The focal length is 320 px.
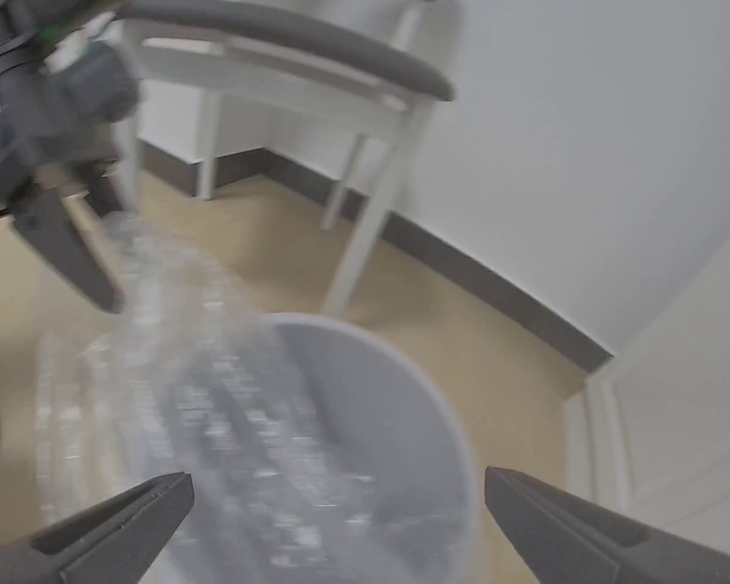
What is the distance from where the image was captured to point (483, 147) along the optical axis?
2.289ft

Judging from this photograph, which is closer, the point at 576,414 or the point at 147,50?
the point at 147,50

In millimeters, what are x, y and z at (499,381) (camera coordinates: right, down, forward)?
(298, 192, 661)

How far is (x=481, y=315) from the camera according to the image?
0.83m

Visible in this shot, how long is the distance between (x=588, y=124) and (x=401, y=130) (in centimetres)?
54.3

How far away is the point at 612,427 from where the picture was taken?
478mm

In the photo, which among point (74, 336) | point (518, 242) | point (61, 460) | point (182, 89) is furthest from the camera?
point (518, 242)

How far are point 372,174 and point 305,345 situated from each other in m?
0.69

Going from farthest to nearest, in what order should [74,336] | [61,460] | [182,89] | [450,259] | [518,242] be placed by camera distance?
[450,259], [518,242], [182,89], [74,336], [61,460]

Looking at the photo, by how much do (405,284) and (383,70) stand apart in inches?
22.01

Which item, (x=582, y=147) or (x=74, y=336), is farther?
(x=582, y=147)

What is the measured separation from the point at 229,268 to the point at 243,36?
0.44 metres

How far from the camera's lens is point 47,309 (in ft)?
1.20

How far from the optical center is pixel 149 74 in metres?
0.27

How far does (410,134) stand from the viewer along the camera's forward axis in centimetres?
34.3

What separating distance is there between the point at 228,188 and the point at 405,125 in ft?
2.19

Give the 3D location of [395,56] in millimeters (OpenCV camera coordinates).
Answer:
(35, -237, 282)

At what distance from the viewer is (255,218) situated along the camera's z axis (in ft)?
2.50

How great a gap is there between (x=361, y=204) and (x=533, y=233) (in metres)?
0.46

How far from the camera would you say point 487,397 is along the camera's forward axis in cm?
60.9

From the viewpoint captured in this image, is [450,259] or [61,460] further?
[450,259]

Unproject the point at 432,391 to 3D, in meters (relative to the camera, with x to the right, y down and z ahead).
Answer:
(0.055, 0.078, 0.245)

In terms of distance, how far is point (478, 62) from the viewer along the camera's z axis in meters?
0.61
